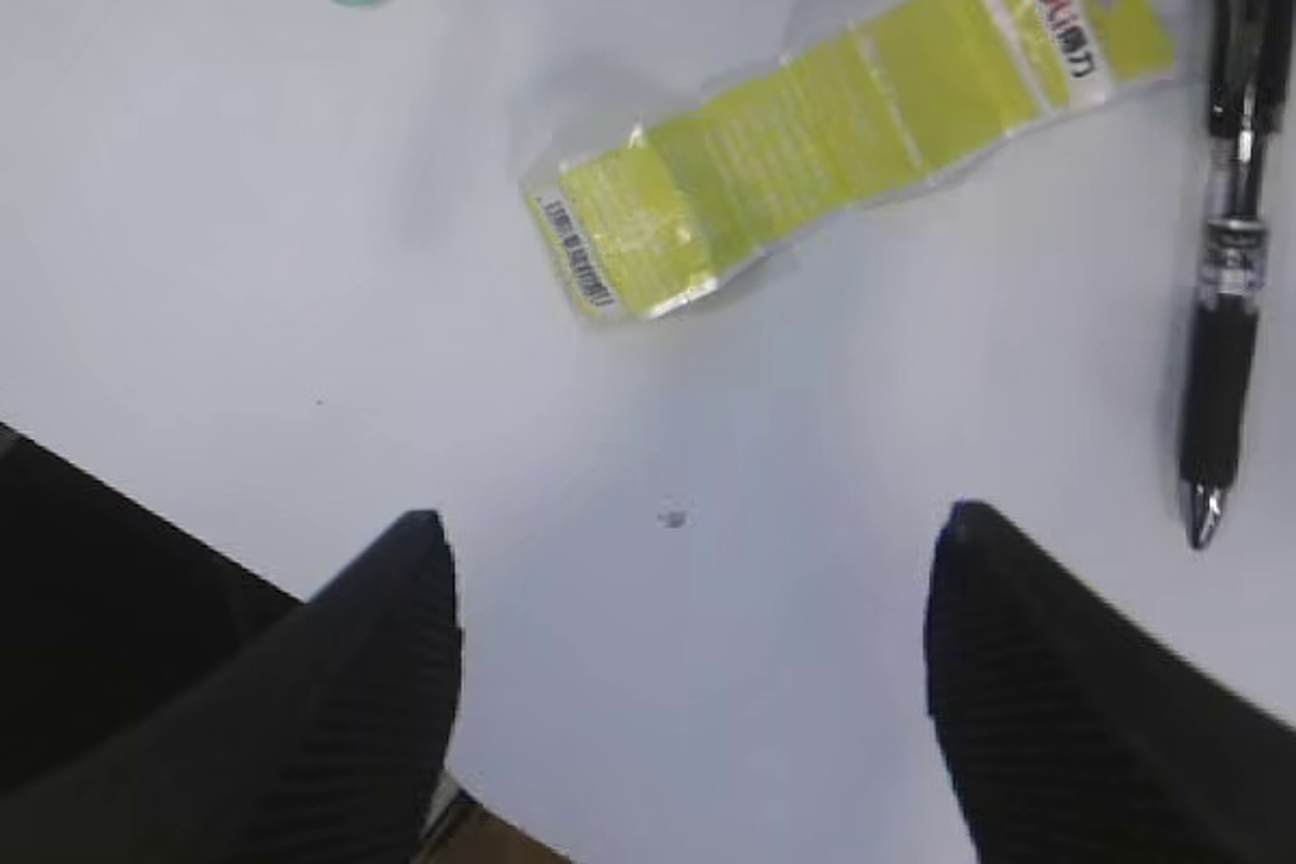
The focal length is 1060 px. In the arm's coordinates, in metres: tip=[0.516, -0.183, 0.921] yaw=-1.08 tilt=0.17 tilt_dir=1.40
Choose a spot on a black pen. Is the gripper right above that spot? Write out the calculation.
Black pen: pixel (1230, 248)
Where the gripper would land: (746, 265)
Offset right in the image ~ 0.099 m
Offset up in the image ~ 0.006 m
Image right, in the arm's axes = (cos(yaw), sin(yaw)) = (cos(-1.08), sin(-1.08)) = (0.471, -0.882)
Image up, in the arm's axes = (-sin(yaw), cos(yaw)) = (0.882, 0.471)
Move = offset right * image right + offset up * image up = 0.099 * (0.471, -0.882) + 0.006 * (0.882, 0.471) = (0.052, -0.084) m
Goal = tip + move = (0.516, -0.183) + (0.052, -0.084) = (0.568, -0.267) m
Length of the move = sqrt(0.052**2 + (-0.084)**2) = 0.099 m
Lined up (within 0.02 m)? 0.099 >= 0.02, so no
